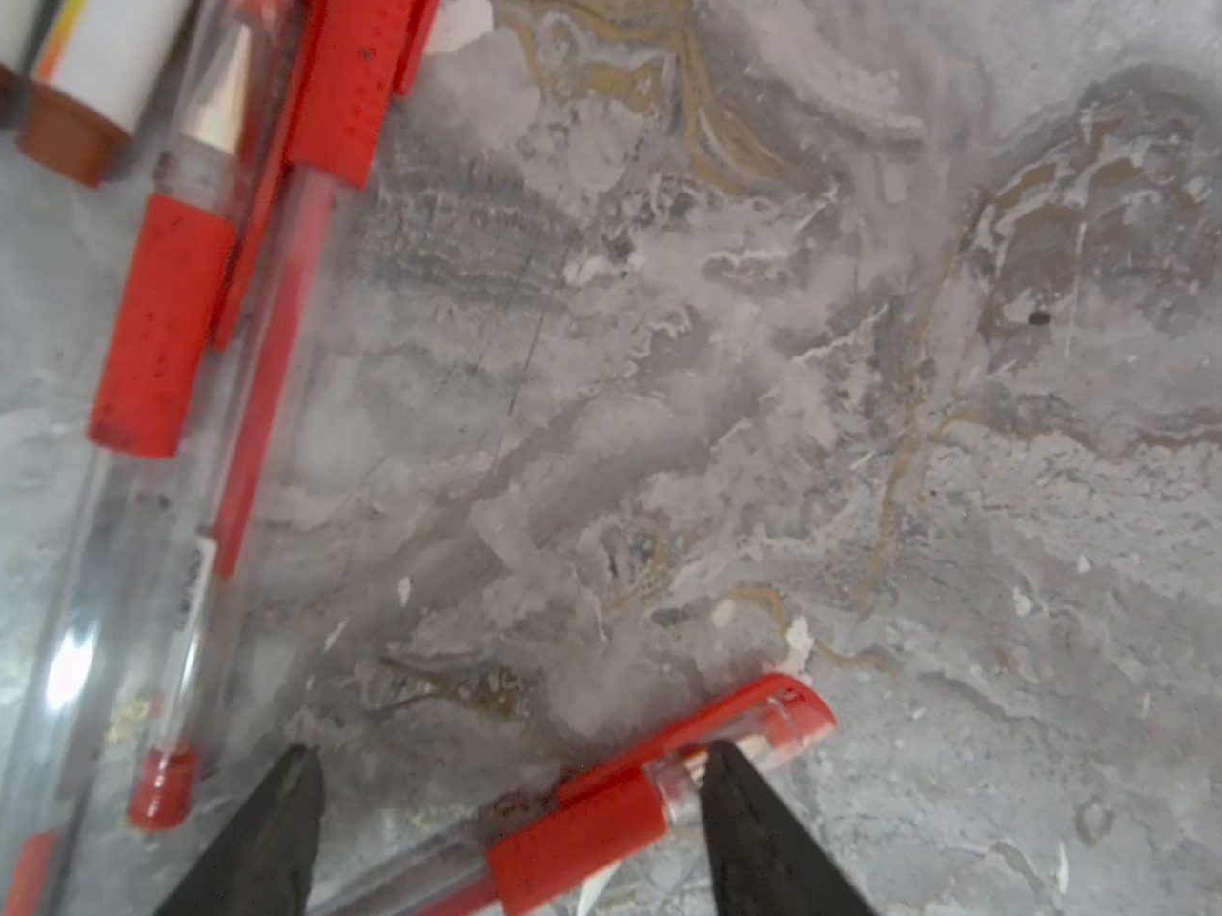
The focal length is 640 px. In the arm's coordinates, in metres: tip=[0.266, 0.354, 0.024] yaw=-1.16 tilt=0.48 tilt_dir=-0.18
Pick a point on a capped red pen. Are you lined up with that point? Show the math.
Capped red pen: at (580, 829)
Going straight down, the gripper lands at: (501, 738)
Gap right in the image ≈ 0.013 m
Gap up in the image ≈ -0.013 m
Image right, in the arm's axes = (cos(yaw), sin(yaw)) = (cos(-1.16), sin(-1.16)) = (0.399, -0.917)
Image up, in the arm's axes = (-sin(yaw), cos(yaw)) = (0.917, 0.399)
Move = gap right * image right + gap up * image up = 0.013 * (0.399, -0.917) + (-0.013) * (0.917, 0.399) = (-0.007, -0.017) m
Target = tip + move = (0.266, 0.354) + (-0.007, -0.017) = (0.259, 0.337) m
Distance to move = sqrt((-0.007)^2 + (-0.017)^2) = 0.018 m
Lined up (within 0.02 m)? 0.018 < 0.02, so yes
